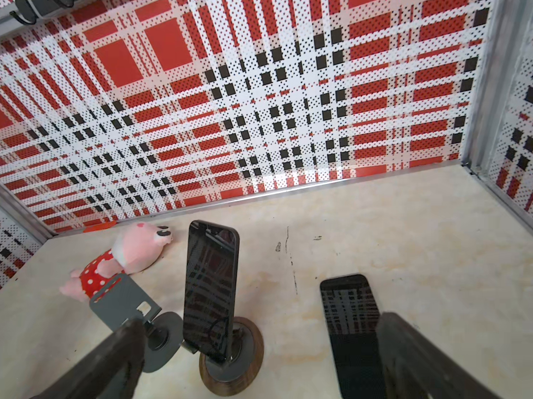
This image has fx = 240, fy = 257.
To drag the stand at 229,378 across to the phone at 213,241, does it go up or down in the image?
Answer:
Up.
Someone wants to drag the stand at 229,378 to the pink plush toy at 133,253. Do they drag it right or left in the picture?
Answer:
Left.
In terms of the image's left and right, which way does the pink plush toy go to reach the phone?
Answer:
Right.
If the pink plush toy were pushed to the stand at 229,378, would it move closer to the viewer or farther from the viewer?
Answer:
Closer.
